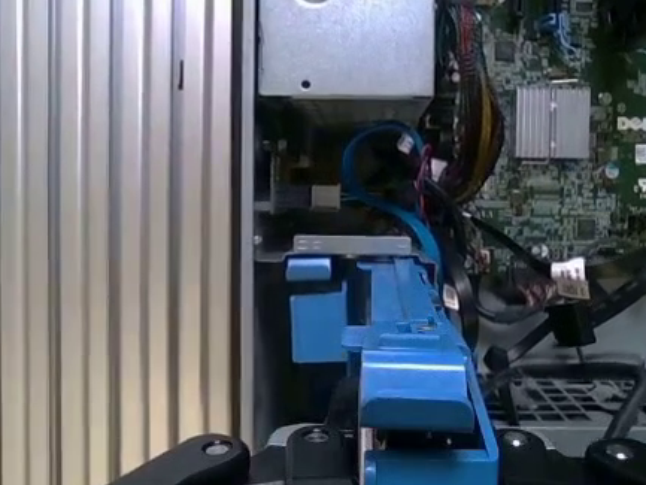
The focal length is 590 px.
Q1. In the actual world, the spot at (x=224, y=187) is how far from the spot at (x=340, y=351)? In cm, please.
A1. About 18.8 centimetres.

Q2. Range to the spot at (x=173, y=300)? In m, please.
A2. 0.388 metres, roughly.

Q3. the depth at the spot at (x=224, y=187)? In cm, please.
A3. About 38.2 centimetres from the camera.

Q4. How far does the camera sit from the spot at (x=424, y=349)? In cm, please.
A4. 12.3 centimetres or so.

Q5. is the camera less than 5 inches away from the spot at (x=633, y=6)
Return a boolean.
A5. false

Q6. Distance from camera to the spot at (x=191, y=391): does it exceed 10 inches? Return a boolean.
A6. true

